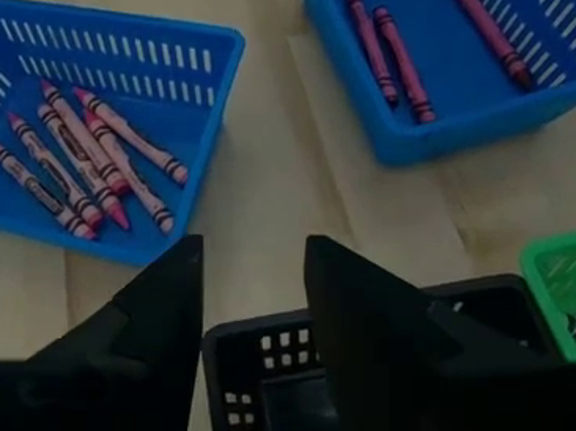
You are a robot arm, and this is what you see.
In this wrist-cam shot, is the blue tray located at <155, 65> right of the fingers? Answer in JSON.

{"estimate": false}

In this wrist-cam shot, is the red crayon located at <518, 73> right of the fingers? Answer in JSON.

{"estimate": true}

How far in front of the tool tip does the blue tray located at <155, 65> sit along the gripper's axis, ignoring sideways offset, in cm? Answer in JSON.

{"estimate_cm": 16.4}

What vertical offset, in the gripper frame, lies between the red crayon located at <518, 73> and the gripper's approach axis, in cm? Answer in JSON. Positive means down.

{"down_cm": -1.5}

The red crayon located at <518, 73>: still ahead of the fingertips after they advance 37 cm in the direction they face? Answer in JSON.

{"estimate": false}

